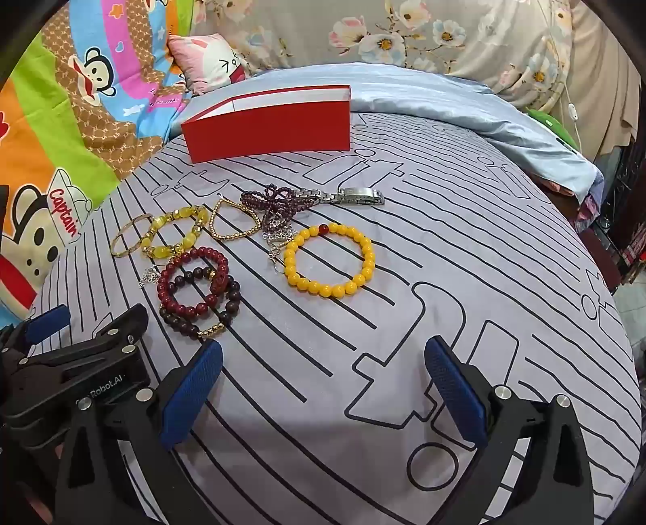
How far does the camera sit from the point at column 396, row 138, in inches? Roughly 12.3 in.
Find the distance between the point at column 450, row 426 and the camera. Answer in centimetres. Roughly 9.2 cm.
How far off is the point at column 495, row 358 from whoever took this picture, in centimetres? Roughly 11.1 cm.
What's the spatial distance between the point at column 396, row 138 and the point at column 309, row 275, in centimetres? Roughly 27.0 cm.
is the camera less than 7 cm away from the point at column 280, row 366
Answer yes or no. No.
